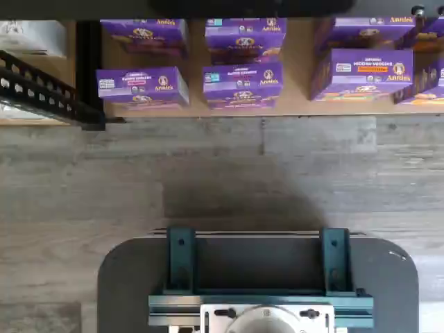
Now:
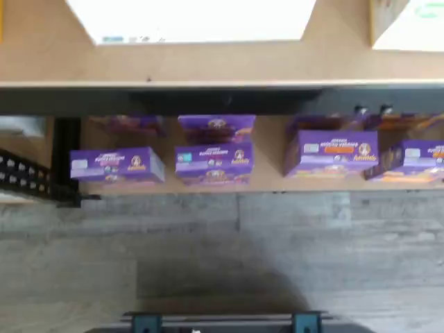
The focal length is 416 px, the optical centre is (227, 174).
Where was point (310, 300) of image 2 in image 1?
[331, 221]
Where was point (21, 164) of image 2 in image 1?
[49, 83]
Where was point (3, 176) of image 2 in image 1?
[32, 94]
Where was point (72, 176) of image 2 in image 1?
[100, 96]
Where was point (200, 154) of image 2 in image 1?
[228, 74]
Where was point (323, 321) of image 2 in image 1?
[350, 236]
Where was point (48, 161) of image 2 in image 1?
[72, 82]
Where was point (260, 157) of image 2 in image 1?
[287, 78]
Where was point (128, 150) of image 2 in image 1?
[154, 70]
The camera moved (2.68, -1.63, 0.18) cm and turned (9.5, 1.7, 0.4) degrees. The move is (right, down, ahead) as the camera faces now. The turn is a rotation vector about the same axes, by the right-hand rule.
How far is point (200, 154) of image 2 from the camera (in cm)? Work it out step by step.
Match in image 1: (228, 74)
Lens distortion: small
Corrected for the turn = (228, 74) rotated by (-9.5, -1.7, -0.4) degrees = (215, 145)
Parallax in x = 215 − 200 = 15 px
Pixels from centre = 215 − 227 = -12 px
Depth = (focal length × move right − pixels from centre × move ahead) ÷ parallax = (416 × 2.68 − (-12) × 0.18) ÷ 15 = (1114.88 − (-2.16)) ÷ 15 = 1117.04 ÷ 15 = 74.5 cm
